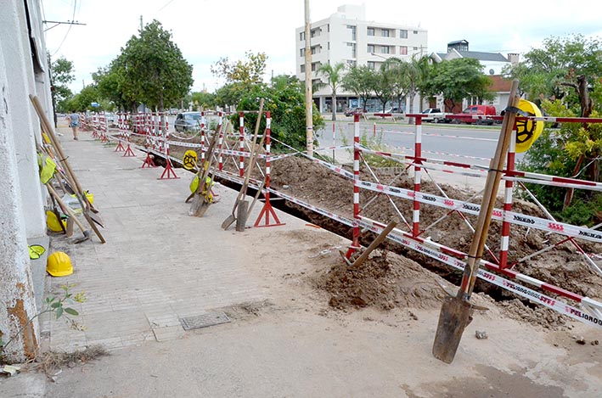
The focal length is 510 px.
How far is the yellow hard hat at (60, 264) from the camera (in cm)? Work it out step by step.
Edge pixels: (46, 266), (73, 265)
Real span ≈ 30.5 cm
Apparent span = √((73 - 46)² + (266 - 265)²) = 27 px
Distance = focal length × real span / apparent span = 510 × 30.5 / 27 = 576.1 cm
